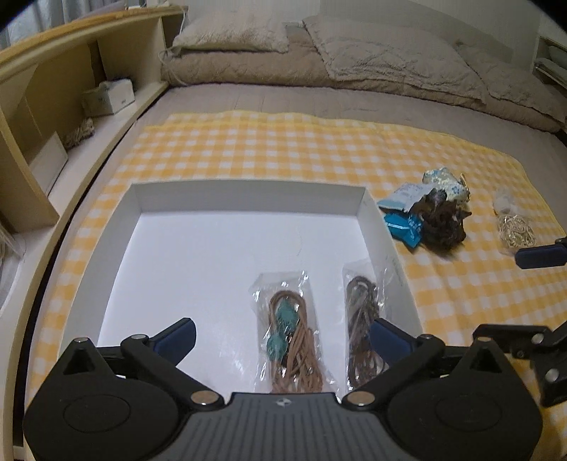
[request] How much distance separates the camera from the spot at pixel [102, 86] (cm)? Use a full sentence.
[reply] In this image, the depth of the spot at pixel [102, 86] is roughly 46.8 centimetres.
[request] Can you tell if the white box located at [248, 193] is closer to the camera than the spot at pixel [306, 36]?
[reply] Yes
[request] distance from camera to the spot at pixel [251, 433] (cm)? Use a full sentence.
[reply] Along the camera's viewing axis, the spot at pixel [251, 433] is 4.5 centimetres out.
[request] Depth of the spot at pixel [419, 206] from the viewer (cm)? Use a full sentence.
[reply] The distance from the camera to the spot at pixel [419, 206] is 32.8 centimetres.
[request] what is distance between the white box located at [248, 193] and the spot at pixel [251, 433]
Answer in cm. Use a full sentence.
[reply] The direct distance between the white box located at [248, 193] and the spot at pixel [251, 433] works out to 30.9 centimetres.
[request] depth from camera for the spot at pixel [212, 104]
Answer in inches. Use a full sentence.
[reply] Relative to the camera, the spot at pixel [212, 104] sits at a depth of 23.2 inches.
